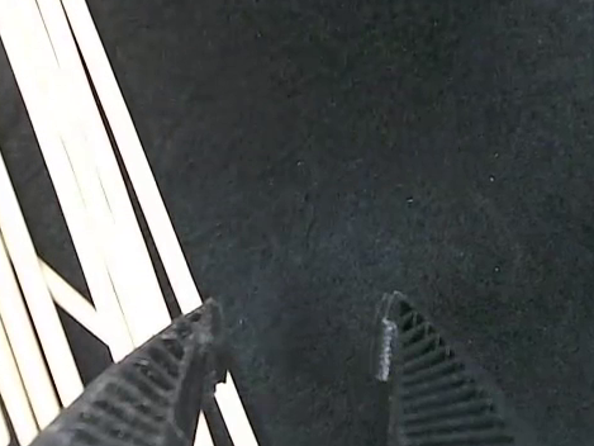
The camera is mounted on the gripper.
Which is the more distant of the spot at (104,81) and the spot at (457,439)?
spot at (104,81)
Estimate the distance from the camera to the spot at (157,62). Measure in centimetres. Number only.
16.0
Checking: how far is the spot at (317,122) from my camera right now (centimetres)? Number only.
16.7
